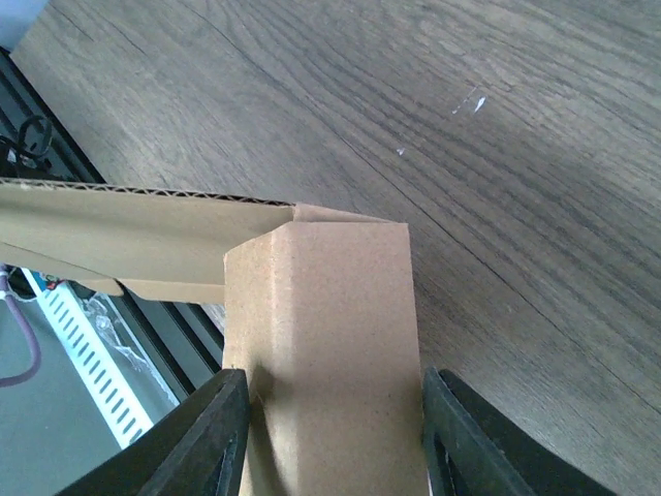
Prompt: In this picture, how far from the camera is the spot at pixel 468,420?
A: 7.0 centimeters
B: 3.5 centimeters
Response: A

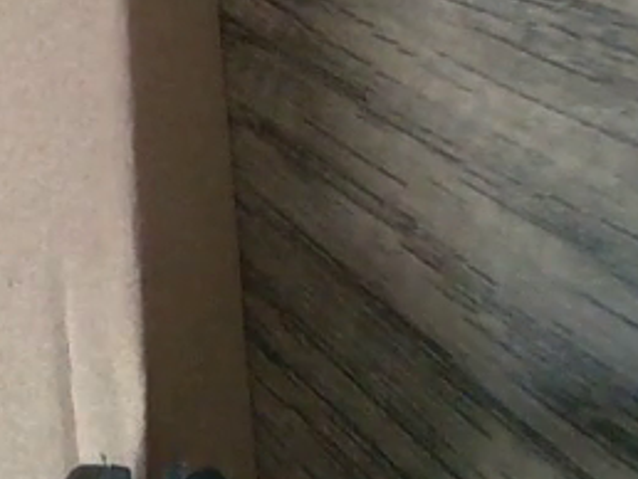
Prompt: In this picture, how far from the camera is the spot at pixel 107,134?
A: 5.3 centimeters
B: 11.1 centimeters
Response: B

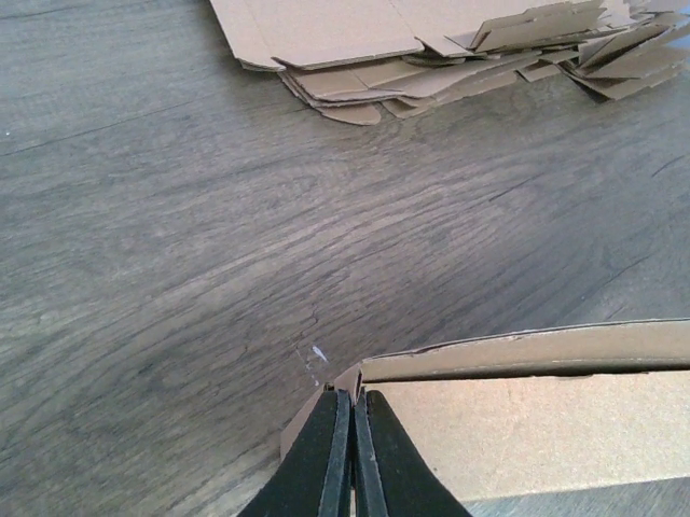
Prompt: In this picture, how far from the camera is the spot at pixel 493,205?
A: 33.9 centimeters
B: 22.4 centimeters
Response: A

